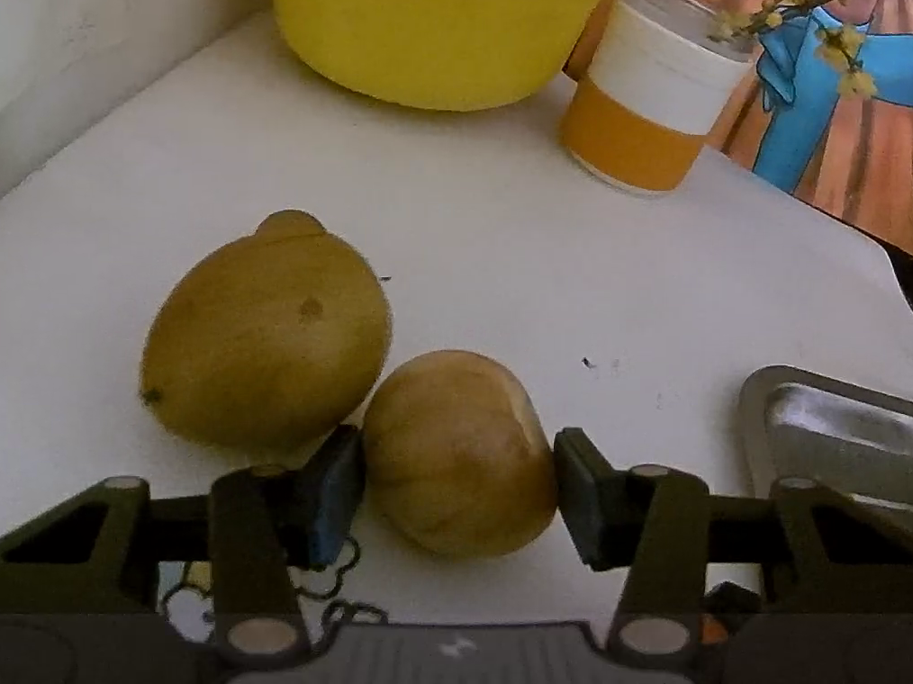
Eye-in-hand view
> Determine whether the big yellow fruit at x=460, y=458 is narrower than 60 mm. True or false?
True.
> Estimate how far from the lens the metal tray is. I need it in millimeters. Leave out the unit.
251
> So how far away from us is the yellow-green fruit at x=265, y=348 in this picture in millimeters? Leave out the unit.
140
